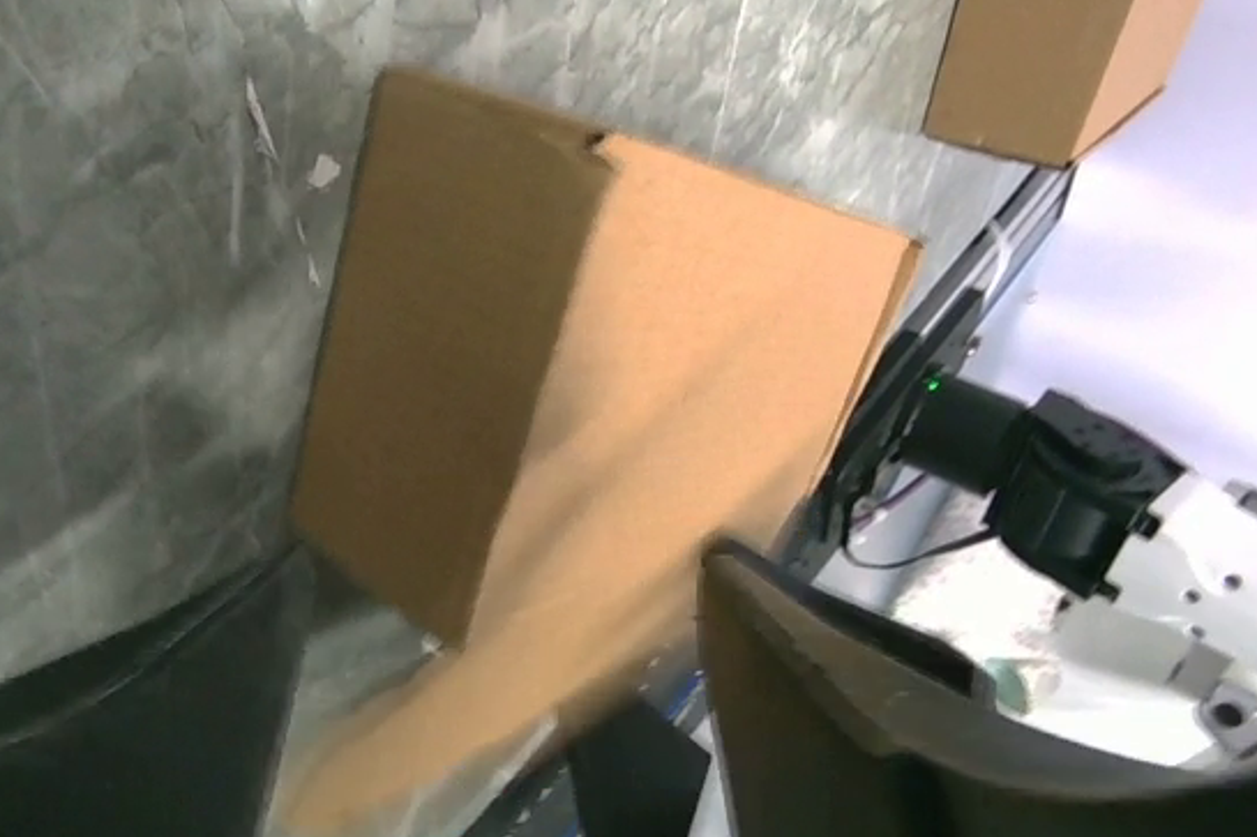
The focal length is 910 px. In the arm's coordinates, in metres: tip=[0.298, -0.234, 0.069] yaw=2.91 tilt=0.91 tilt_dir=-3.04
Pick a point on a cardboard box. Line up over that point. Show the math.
Cardboard box: at (1080, 1)
Where the gripper would land: (281, 441)
Offset right in the image ≈ 0.332 m
Offset up in the image ≈ 0.050 m
Image right, in the arm's axes = (cos(yaw), sin(yaw)) = (cos(2.91), sin(2.91)) = (-0.973, 0.230)
Image up, in the arm's axes = (-sin(yaw), cos(yaw)) = (-0.230, -0.973)
Move = offset right × image right + offset up × image up = 0.332 × (-0.973, 0.230) + 0.050 × (-0.230, -0.973) = (-0.335, 0.028) m
Goal = tip + move = (0.298, -0.234) + (-0.335, 0.028) = (-0.037, -0.206) m
Length of the move = √((-0.335)² + 0.028²) = 0.336 m
Lined up before the move (within 0.02 m)? 0.336 ≥ 0.02, so no
